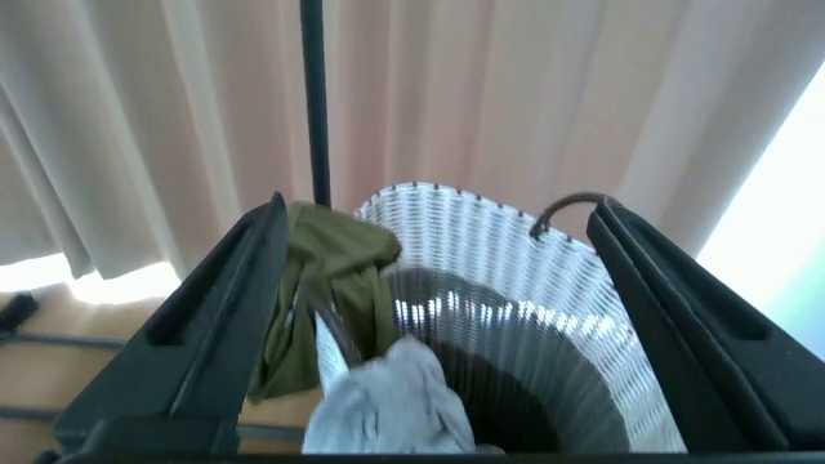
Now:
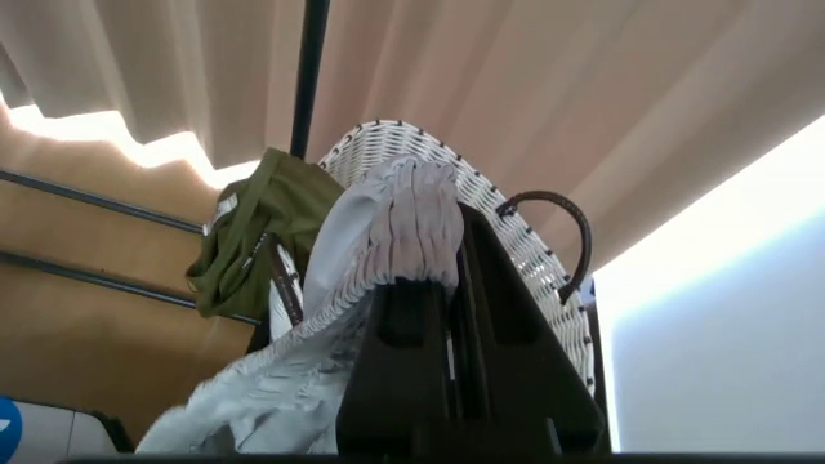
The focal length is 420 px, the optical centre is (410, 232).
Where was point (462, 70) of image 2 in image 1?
[465, 140]
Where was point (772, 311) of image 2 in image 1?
out of view
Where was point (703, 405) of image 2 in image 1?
out of view
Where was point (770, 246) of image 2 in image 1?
out of view
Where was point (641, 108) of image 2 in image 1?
[641, 118]
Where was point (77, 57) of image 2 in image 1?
[135, 226]
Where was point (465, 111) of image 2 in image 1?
[481, 177]
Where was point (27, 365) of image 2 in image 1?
out of view
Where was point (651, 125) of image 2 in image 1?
[658, 130]
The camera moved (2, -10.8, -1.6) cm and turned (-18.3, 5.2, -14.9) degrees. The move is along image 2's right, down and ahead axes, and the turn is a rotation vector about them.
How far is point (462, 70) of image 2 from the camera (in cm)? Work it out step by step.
Match in image 1: (465, 140)
Lens distortion: small
Without the rotation = (465, 140) rotated by (18.3, -5.2, 14.9) degrees = (474, 2)
Shift in y = 2 - 70 = -68 px
Pixels from centre = 2 - 232 = -230 px
Depth = (focal length × move down - pixels from centre × move ahead) / shift = (420 × (-10.8) - (-230) × (-1.6)) / (-68) = (-4536 - 368) / (-68) = -4904 / (-68) = 72.1 cm
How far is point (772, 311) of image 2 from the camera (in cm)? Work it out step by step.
Match in image 1: out of view, so can't triangulate
Depth ≈ 61.7 cm
